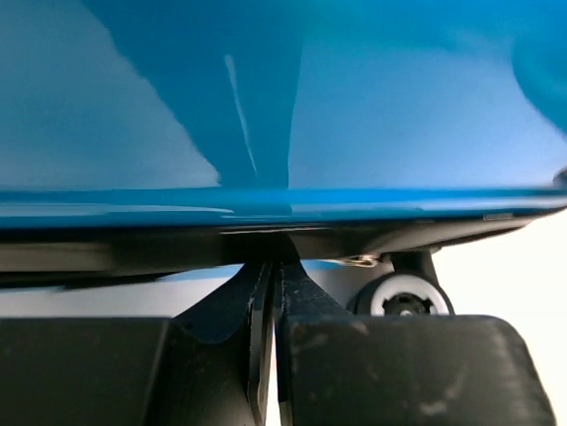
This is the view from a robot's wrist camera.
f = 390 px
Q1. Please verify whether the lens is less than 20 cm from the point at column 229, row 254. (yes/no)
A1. Yes

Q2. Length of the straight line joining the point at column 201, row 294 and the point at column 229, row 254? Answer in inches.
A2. 4.5 in

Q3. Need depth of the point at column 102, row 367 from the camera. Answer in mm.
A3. 32 mm

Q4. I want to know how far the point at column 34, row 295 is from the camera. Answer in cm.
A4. 20.0 cm

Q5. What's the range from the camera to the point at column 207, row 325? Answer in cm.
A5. 7.3 cm

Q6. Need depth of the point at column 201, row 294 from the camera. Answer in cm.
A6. 22.6 cm

